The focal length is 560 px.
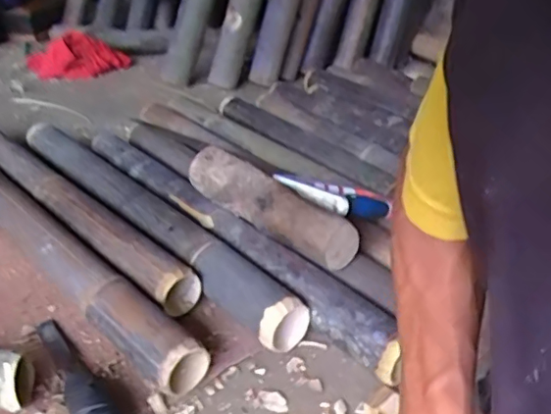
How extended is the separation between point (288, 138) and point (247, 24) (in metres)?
0.339

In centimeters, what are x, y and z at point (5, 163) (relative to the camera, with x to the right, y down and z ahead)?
(-44.0, -7.1, 91.8)

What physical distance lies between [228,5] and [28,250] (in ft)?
2.134

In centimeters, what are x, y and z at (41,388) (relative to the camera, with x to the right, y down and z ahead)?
(-22.9, 17.7, 55.4)

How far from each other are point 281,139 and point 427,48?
608 mm

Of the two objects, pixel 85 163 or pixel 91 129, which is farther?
pixel 91 129

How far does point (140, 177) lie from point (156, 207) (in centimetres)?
12.9

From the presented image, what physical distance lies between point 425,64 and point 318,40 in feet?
0.920

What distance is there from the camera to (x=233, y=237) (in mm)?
708

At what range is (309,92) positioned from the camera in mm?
1127

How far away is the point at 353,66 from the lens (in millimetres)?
1294

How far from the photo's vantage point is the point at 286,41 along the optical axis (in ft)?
4.069

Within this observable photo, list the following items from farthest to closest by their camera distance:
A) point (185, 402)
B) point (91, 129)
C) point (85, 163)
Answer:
1. point (91, 129)
2. point (85, 163)
3. point (185, 402)

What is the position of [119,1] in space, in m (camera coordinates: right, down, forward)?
(-0.395, -0.519, 1.425)

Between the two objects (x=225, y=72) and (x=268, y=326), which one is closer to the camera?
(x=268, y=326)

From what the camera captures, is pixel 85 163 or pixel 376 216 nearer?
pixel 376 216

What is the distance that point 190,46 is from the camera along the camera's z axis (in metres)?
1.211

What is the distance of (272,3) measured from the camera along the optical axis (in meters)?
1.162

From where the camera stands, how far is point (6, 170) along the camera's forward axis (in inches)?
35.73

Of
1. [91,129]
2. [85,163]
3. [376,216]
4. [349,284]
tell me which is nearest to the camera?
[349,284]

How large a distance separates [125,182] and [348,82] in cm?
53.2

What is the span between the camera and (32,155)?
96.2 centimetres

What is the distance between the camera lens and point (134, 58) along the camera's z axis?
1485 mm
